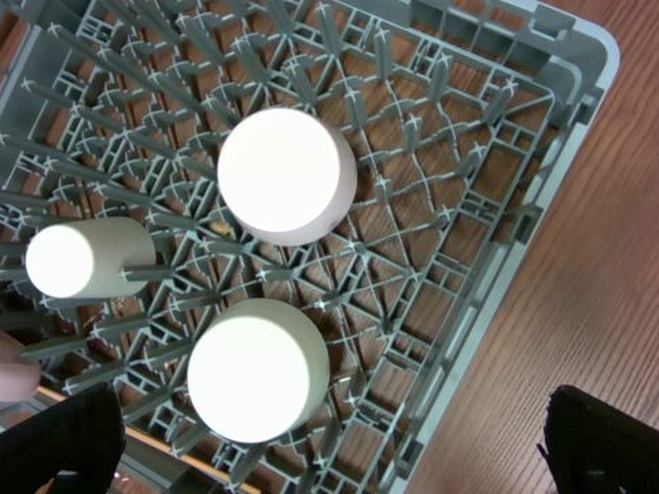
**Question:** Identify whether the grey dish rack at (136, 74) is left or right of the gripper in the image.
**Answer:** Left, I think.

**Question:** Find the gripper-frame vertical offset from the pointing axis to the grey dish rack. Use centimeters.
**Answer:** Roughly 4.4 centimetres up.

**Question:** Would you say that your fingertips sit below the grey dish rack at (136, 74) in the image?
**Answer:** Yes.

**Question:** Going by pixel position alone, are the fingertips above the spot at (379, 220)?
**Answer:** No.

